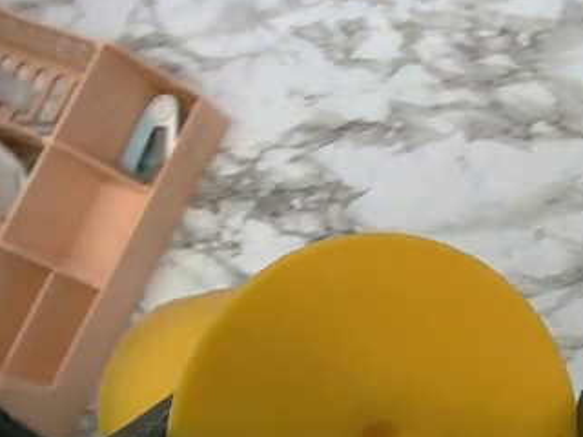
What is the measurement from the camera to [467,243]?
53.6 centimetres

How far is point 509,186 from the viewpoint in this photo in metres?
0.537

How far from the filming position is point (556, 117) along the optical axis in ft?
1.769

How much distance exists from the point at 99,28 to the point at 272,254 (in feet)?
0.957

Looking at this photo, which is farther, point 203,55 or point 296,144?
point 203,55

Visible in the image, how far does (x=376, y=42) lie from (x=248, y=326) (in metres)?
0.527

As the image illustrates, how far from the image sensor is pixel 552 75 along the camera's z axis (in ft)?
1.809

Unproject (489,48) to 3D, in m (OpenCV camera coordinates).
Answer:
(0.146, -0.125, 0.582)

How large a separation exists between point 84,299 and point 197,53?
0.226m

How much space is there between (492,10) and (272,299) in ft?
1.692

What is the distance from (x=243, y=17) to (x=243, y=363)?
59.7cm

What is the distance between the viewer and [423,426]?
0.126m

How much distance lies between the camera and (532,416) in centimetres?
12.8

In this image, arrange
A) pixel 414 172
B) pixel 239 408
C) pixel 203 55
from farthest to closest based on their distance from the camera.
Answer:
pixel 203 55 → pixel 414 172 → pixel 239 408

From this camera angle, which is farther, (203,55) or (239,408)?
(203,55)

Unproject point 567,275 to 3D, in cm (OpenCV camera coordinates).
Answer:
(18.0, 3.7, 49.7)

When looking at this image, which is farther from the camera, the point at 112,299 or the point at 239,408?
the point at 112,299

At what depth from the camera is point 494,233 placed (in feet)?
1.736

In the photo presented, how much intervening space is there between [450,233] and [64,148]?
28.1cm

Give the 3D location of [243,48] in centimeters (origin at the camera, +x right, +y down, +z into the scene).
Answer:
(-3.6, -13.8, 68.1)

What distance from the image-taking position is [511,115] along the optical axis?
55.4 cm

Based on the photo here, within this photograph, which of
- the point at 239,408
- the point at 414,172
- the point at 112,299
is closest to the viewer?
the point at 239,408

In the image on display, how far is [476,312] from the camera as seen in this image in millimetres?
131
